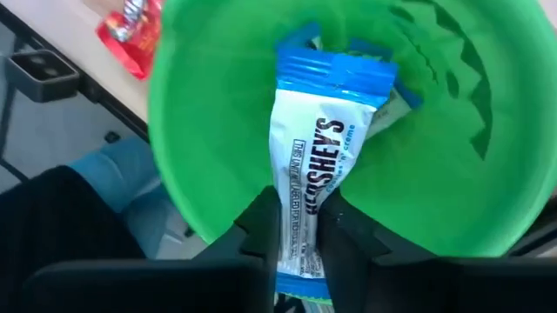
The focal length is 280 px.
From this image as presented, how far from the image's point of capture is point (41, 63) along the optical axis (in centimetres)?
27.9

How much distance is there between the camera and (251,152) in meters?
0.194

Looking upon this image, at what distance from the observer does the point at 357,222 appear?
0.075m

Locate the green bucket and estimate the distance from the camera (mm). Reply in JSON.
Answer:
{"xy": [435, 130], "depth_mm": 163}

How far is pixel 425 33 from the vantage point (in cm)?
13.8

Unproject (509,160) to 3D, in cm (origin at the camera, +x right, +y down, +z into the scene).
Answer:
(9.0, 0.2, 10.9)

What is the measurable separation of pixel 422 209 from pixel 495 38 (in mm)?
90

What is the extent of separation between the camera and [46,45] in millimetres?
307

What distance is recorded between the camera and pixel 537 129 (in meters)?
0.095

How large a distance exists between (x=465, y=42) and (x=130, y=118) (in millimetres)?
310

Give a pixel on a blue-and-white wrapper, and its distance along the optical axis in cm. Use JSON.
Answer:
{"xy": [318, 152], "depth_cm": 8.5}

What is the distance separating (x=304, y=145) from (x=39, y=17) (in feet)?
1.199

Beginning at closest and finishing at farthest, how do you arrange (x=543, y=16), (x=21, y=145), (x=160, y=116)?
(x=543, y=16) < (x=160, y=116) < (x=21, y=145)

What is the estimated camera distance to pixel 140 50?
0.858 ft

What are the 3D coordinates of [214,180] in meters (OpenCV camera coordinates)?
(-0.037, 0.015, 0.169)

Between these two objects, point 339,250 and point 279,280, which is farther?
point 279,280

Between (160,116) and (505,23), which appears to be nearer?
(505,23)

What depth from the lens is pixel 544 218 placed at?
0.209 metres

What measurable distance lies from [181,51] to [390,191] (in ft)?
0.468
